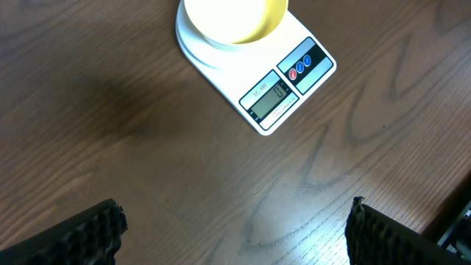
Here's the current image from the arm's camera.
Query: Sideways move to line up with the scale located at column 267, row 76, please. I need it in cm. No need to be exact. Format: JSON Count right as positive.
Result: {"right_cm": 4}
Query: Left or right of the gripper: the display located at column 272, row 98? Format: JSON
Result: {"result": "right"}
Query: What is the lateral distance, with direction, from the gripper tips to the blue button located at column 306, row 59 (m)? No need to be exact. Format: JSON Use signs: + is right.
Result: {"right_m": 0.10}
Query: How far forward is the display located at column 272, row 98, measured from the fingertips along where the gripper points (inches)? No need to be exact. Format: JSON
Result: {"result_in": 10}
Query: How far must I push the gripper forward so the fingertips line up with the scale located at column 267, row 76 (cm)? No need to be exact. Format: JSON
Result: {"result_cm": 26}
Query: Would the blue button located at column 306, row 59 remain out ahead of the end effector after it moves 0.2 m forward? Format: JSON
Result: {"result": true}
